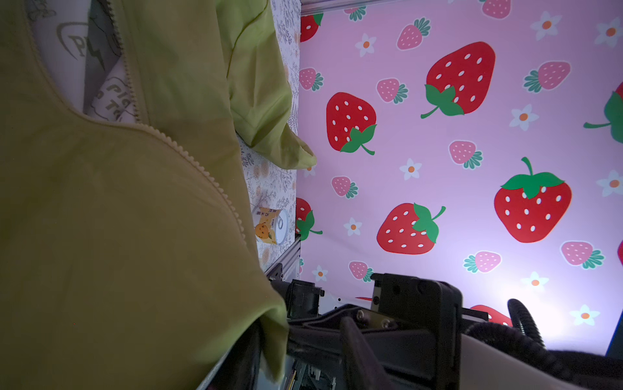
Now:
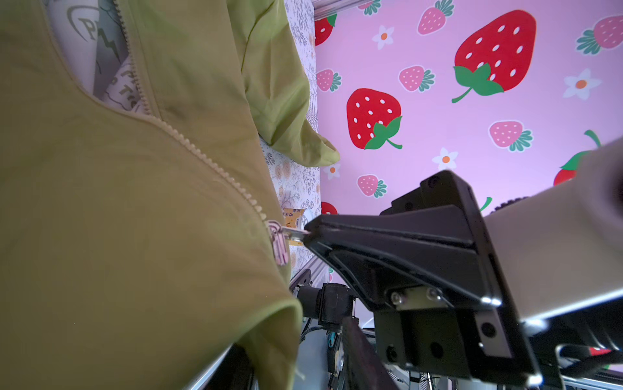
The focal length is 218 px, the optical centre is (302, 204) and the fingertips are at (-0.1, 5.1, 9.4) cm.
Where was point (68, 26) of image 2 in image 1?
[58, 44]
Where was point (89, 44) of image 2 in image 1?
[78, 61]
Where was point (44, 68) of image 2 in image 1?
[35, 95]
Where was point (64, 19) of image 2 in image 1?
[53, 37]
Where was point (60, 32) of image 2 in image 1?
[47, 50]
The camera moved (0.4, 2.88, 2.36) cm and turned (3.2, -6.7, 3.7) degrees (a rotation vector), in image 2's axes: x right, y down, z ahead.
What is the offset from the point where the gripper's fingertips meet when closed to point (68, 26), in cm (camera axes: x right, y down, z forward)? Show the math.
Match in image 1: (58, 44)
Lens distortion: small
Without the rotation = (58, 44) rotated by (-3.2, 6.7, -3.7) degrees = (108, 91)
Parallax in y = 91 - 26 = 65 px
Pixels from centre = 91 - 204 = -113 px
Depth = (focal length × move down - pixels from centre × move ahead) / parallax = (218 × 2.88 - (-113) × 2.36) / 65 = (627.84 - (-266.68)) / 65 = 894.52 / 65 = 13.8 cm
Right of the camera ≈ -14.8 cm
Down from the camera ≈ -10.6 cm
Offset = (right, down, depth) - fingertips = (-14.8, -10.6, 13.8) - (-0.1, 5.1, 9.4) = (-14.7, -15.7, 4.4) cm
Between the fingers? no
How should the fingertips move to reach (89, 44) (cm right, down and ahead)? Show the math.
Match in image 1: (78, 61)
Lens distortion: small
Without the rotation = (78, 61) rotated by (-3.2, 6.7, -3.7) degrees = (124, 103)
Parallax in y = 103 - 44 = 59 px
Pixels from centre = 103 - 204 = -101 px
Depth = (focal length × move down - pixels from centre × move ahead) / parallax = (218 × 2.88 - (-101) × 2.36) / 59 = (627.84 - (-238.36)) / 59 = 866.2 / 59 = 14.7 cm
Right of the camera ≈ -14.4 cm
Down from the camera ≈ -10.2 cm
Offset = (right, down, depth) - fingertips = (-14.4, -10.2, 14.7) - (-0.1, 5.1, 9.4) = (-14.3, -15.3, 5.3) cm
Between the fingers? no
